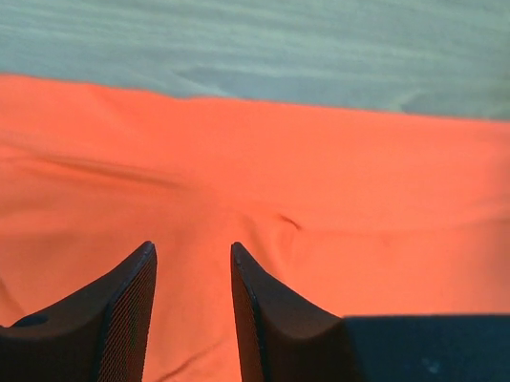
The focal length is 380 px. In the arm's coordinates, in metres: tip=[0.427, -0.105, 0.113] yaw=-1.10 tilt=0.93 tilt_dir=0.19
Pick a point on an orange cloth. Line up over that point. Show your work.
Orange cloth: at (35, 180)
Going straight down, the gripper lands at: (147, 234)
Gap right in the picture ≈ -0.064 m
Gap up in the picture ≈ 0.033 m
Picture right, in the arm's axes = (cos(yaw), sin(yaw)) = (cos(-1.10), sin(-1.10)) = (0.454, -0.891)
Picture up, in the arm's axes = (-sin(yaw), cos(yaw)) = (0.891, 0.454)
Move = gap right × picture right + gap up × picture up = -0.064 × (0.454, -0.891) + 0.033 × (0.891, 0.454) = (0.000, 0.072) m
Goal = tip + move = (0.427, -0.105) + (0.000, 0.072) = (0.427, -0.033) m
Length of the move = √(0.000² + 0.072²) = 0.072 m
Already lined up (within 0.02 m)? 0.072 ≥ 0.02, so no
